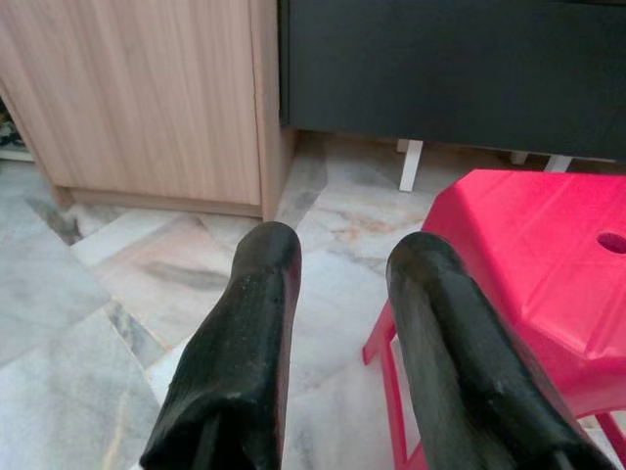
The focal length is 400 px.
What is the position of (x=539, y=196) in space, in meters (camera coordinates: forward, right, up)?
(0.446, 0.253, 0.041)

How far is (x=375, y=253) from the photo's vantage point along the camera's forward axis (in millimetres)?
1020

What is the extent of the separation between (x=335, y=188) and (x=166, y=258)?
0.544m

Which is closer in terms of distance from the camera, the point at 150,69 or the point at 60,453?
the point at 60,453

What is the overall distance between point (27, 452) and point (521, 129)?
1.185 meters

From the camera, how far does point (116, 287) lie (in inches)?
34.99

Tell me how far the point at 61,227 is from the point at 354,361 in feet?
2.700

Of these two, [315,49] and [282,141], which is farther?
[282,141]

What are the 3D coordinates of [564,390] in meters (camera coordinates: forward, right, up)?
(0.302, 0.191, -0.121)

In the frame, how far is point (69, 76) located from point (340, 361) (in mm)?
807

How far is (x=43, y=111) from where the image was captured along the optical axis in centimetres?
88.2

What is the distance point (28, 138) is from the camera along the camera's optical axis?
3.058ft

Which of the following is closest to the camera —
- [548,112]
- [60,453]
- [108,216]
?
[60,453]

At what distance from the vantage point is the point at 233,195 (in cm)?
98.4

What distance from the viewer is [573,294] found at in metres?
0.331

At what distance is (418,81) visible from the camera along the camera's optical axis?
916 millimetres

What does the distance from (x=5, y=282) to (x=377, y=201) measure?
0.957m

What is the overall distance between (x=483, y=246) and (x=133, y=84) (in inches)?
30.13

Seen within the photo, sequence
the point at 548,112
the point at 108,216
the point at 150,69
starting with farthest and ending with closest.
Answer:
the point at 108,216 → the point at 548,112 → the point at 150,69

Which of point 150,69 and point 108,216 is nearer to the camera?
point 150,69

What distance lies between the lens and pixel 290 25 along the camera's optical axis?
86.7 centimetres

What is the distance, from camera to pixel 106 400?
698mm

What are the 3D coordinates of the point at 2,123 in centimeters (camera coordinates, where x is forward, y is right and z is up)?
(123.2, -97.7, 33.8)
